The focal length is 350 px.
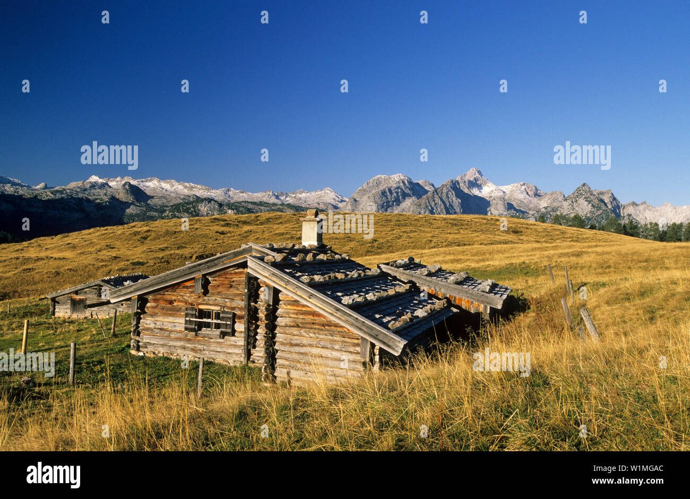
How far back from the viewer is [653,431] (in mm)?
3531

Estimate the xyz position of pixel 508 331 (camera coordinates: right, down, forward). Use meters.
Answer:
(6.02, 3.02, 13.09)

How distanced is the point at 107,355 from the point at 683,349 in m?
18.2

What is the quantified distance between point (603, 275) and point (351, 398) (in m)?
28.5

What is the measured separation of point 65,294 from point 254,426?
3407 centimetres

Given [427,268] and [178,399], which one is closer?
[178,399]

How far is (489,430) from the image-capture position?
3689mm

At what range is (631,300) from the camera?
1606 cm

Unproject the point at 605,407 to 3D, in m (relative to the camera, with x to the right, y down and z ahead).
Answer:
(2.91, 1.77, 3.97)

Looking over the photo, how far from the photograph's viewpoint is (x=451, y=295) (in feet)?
49.3

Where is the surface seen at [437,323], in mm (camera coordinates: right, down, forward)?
(3142, 2527, 12109)

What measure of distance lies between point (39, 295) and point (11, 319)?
12772 mm

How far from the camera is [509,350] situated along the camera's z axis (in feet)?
23.0

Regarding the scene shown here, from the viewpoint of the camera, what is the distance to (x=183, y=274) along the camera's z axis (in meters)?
12.7

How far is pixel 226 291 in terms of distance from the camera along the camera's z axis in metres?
12.4

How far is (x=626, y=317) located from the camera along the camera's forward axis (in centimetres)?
1411

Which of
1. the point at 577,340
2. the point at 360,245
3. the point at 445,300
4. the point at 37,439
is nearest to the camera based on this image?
the point at 37,439

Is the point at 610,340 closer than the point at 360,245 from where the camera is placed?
Yes

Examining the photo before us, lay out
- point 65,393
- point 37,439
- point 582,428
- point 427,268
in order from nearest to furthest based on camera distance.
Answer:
1. point 582,428
2. point 37,439
3. point 65,393
4. point 427,268

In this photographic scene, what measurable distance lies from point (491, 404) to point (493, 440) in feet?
1.71

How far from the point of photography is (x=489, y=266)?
1292 inches

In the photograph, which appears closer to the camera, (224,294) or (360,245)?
(224,294)

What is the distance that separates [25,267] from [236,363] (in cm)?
5398
